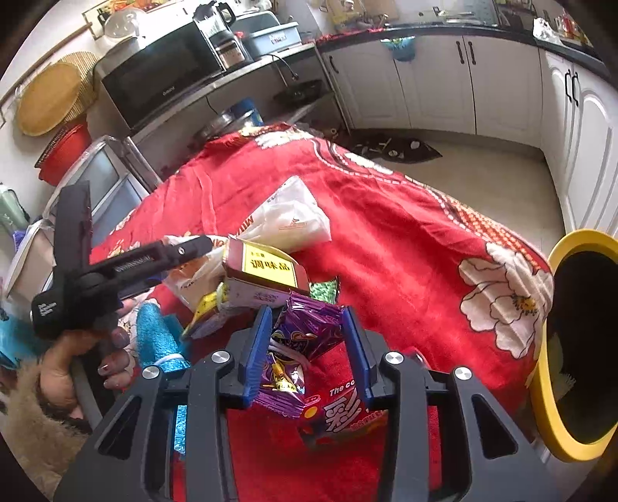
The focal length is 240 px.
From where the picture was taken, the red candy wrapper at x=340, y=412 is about 0.098 meters away.
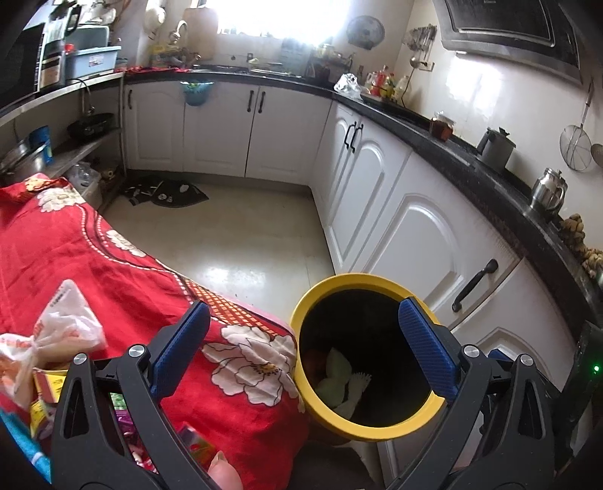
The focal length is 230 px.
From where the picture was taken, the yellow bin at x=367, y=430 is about 0.193 meters away.
